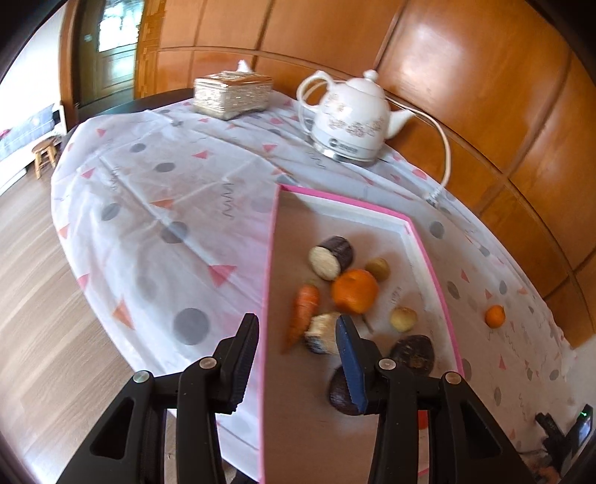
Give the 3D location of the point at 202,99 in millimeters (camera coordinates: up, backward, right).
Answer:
(365, -398, -216)

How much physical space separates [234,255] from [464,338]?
0.982 ft

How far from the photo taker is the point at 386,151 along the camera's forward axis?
46.5cm

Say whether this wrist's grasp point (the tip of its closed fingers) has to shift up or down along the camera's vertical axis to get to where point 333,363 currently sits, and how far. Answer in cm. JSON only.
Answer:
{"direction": "down", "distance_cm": 5.0}

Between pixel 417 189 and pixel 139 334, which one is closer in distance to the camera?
pixel 139 334

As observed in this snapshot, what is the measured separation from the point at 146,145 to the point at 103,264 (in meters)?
0.25

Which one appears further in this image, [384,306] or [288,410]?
[384,306]

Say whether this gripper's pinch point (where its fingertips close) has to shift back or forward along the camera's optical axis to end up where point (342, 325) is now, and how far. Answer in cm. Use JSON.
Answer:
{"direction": "back", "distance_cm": 2.9}

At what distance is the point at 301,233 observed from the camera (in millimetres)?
250

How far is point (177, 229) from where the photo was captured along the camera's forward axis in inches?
8.37

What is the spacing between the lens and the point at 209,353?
15.4 cm

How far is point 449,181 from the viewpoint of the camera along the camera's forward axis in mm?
435

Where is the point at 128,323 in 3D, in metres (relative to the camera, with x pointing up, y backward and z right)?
(-0.058, -0.160, -0.151)

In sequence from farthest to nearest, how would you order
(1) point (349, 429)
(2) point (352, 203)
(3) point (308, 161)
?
(3) point (308, 161) → (2) point (352, 203) → (1) point (349, 429)

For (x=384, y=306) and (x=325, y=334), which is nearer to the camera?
(x=325, y=334)

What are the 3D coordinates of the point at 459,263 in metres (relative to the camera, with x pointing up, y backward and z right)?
(-0.008, -0.321, 0.280)

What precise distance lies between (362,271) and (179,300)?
0.16m

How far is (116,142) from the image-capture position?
0.29m

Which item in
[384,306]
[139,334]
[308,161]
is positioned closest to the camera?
[139,334]

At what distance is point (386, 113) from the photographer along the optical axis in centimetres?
34.5

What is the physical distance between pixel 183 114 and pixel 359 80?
0.39m

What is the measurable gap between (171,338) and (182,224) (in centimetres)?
12.1

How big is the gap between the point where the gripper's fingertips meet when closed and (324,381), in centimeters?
7.1

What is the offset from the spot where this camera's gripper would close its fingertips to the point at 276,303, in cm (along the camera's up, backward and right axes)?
(-0.3, -6.0, -1.6)

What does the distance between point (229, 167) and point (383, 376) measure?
12.52 inches

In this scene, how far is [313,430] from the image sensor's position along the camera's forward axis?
133 millimetres

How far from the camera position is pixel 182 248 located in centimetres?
20.1
